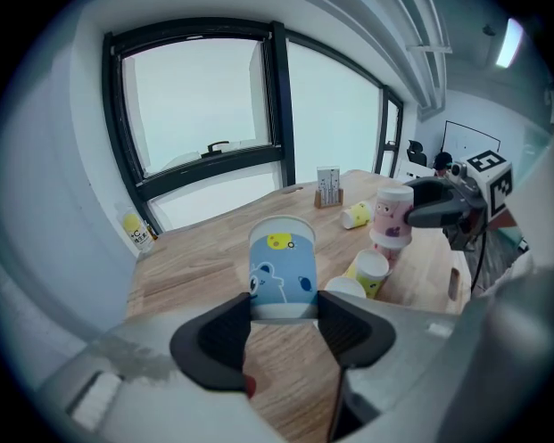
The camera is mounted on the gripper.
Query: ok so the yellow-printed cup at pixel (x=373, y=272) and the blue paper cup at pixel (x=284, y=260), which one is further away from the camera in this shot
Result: It's the yellow-printed cup.
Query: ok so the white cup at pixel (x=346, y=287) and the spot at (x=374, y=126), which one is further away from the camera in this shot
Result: It's the spot at (x=374, y=126).
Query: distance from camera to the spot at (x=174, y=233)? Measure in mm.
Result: Approximately 437 mm.
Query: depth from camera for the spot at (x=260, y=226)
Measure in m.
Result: Maybe 0.113 m.
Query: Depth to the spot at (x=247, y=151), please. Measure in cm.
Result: Approximately 73.5 cm.
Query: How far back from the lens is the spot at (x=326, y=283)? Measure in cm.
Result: Looks like 24.2 cm.
